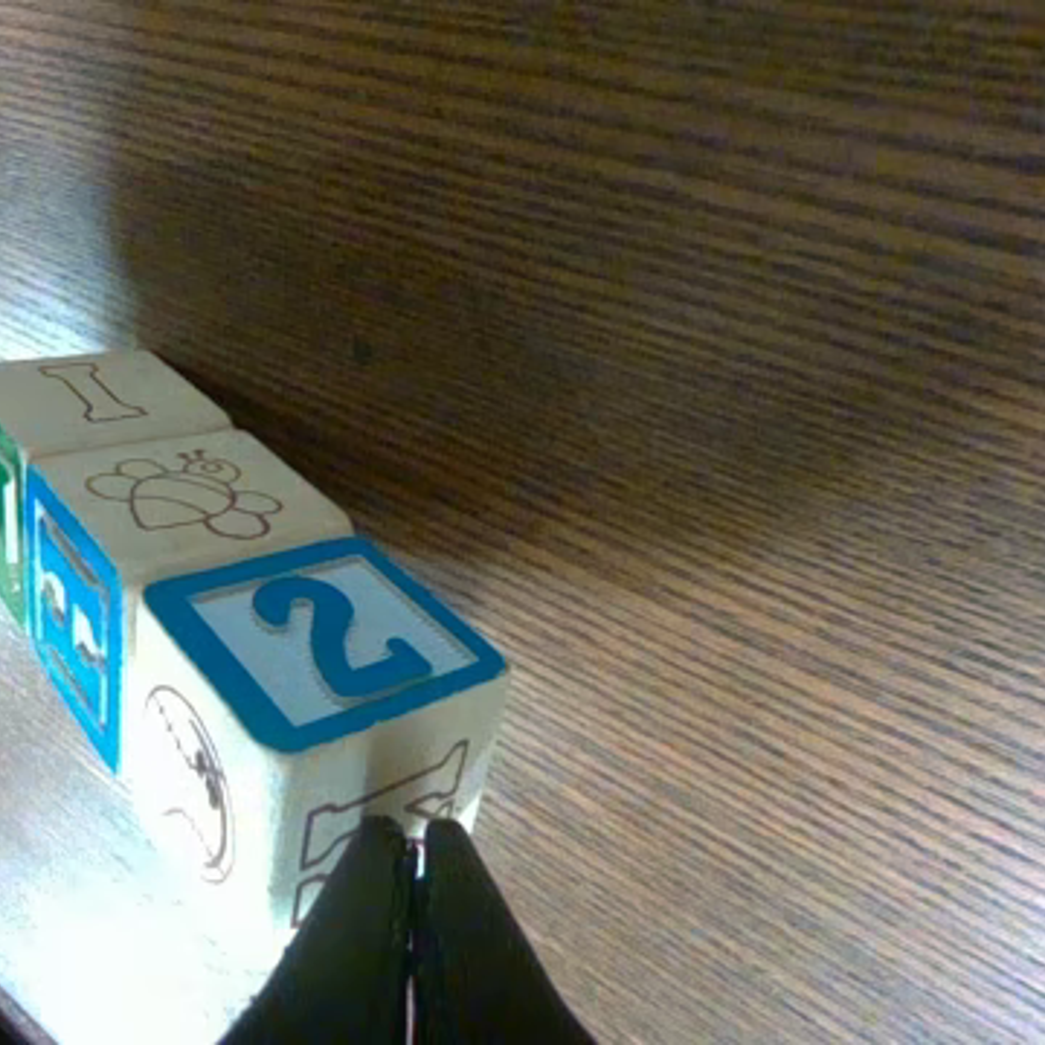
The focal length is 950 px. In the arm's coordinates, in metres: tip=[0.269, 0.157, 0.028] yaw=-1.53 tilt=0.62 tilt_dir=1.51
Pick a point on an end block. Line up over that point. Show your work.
End block: at (326, 654)
Spot straight below the gripper: (573, 699)
Gap right in the picture ≈ -0.011 m
Gap up in the picture ≈ 0.018 m
Picture right, in the arm's axes = (cos(yaw), sin(yaw)) = (cos(-1.53), sin(-1.53)) = (0.041, -0.999)
Picture up, in the arm's axes = (-sin(yaw), cos(yaw)) = (0.999, 0.041)
Move = gap right × picture right + gap up × picture up = -0.011 × (0.041, -0.999) + 0.018 × (0.999, 0.041) = (0.018, 0.012) m
Goal = tip + move = (0.269, 0.157) + (0.018, 0.012) = (0.287, 0.169) m
Distance to move = √(0.018² + 0.012²) = 0.022 m
Lined up before the move (within 0.02 m)? 0.022 ≥ 0.02, so no
